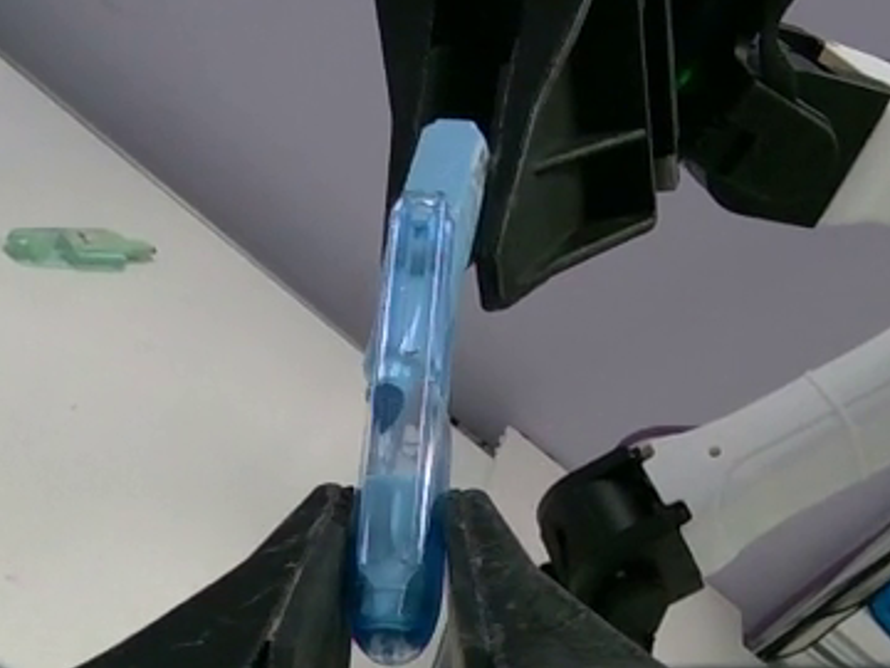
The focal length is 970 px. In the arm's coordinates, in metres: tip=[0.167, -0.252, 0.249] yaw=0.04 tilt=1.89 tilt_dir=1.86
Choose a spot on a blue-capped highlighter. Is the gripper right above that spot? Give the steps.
Blue-capped highlighter: pixel (399, 540)
Spot straight below the gripper: (399, 505)
Gap right in the image ≈ -0.003 m
Gap up in the image ≈ -0.015 m
Image right, in the arm's axes = (cos(yaw), sin(yaw)) = (cos(0.04), sin(0.04)) = (0.999, 0.040)
Image up, in the arm's axes = (-sin(yaw), cos(yaw)) = (-0.040, 0.999)
Move = gap right × image right + gap up × image up = -0.003 × (0.999, 0.040) + (-0.015) × (-0.040, 0.999) = (-0.002, -0.015) m
Goal = tip + move = (0.167, -0.252) + (-0.002, -0.015) = (0.165, -0.267) m
Length of the move = √((-0.002)² + (-0.015)²) = 0.015 m
Lined up (within 0.02 m)? 0.015 < 0.02, so yes
